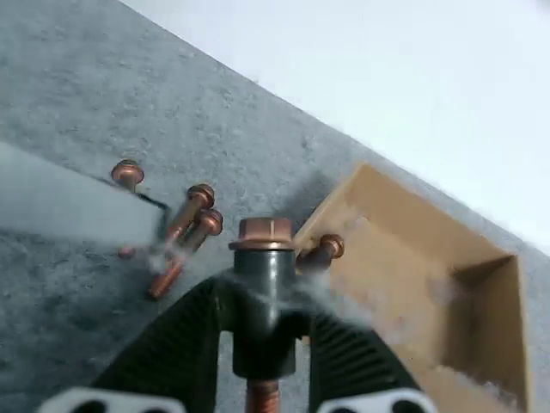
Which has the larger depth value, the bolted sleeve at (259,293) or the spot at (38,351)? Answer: spot at (38,351)
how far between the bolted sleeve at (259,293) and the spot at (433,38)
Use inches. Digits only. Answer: 15.6
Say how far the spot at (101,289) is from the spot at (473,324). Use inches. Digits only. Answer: 10.9
